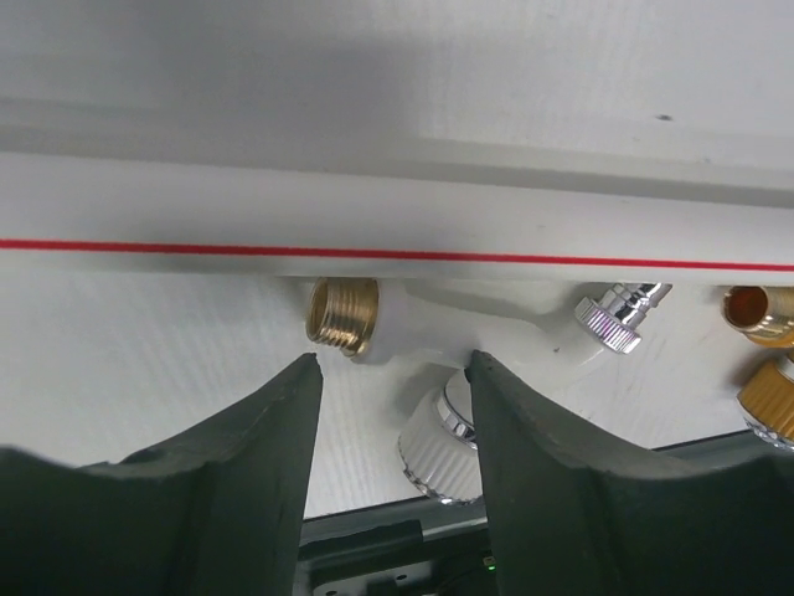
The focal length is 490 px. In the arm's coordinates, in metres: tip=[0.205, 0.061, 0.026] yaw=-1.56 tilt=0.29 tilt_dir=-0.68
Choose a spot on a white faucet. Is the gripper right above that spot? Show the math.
White faucet: at (434, 435)
Going straight down, the gripper lands at: (393, 361)
Error right in the image ≈ 0.013 m
Error up in the image ≈ -0.029 m
Image right, in the arm's axes = (cos(yaw), sin(yaw)) = (cos(-1.56), sin(-1.56)) = (0.011, -1.000)
Image up, in the arm's axes = (-sin(yaw), cos(yaw)) = (1.000, 0.011)
Move = error right × image right + error up × image up = 0.013 × (0.011, -1.000) + (-0.029) × (1.000, 0.011) = (-0.029, -0.013) m
New position = tip + move = (0.205, 0.061) + (-0.029, -0.013) = (0.176, 0.048) m
Distance to move = √((-0.029)² + (-0.013)²) = 0.032 m
Lined up (within 0.02 m)? 0.032 ≥ 0.02, so no
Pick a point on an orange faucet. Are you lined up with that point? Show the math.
Orange faucet: at (763, 312)
Going straight down, the gripper lands at: (393, 361)
Error right in the image ≈ 0.134 m
Error up in the image ≈ -0.001 m
Image right, in the arm's axes = (cos(yaw), sin(yaw)) = (cos(-1.56), sin(-1.56)) = (0.011, -1.000)
Image up, in the arm's axes = (-sin(yaw), cos(yaw)) = (1.000, 0.011)
Move = error right × image right + error up × image up = 0.134 × (0.011, -1.000) + (-0.001) × (1.000, 0.011) = (0.000, -0.134) m
New position = tip + move = (0.205, 0.061) + (0.000, -0.134) = (0.205, -0.073) m
Distance to move = √(0.000² + (-0.134)²) = 0.134 m
Lined up (within 0.02 m)? 0.134 ≥ 0.02, so no
